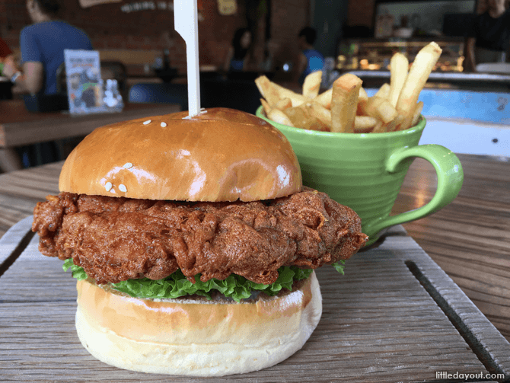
Q: Let me know whether the fried chicken burger exceeds 6 centimetres in width.
A: Yes
Q: How long would the golden brioche bun at (195, 330) be if I held it up to a ruler?
A: 11.3 centimetres
Q: Measure longest side of the green ceramic mug.
A: 12.8 centimetres
Q: Estimate how far from the lens the green ceramic mug is.
A: 30.4 centimetres
Q: depth from camera for the fried chicken burger
A: 23.1 centimetres
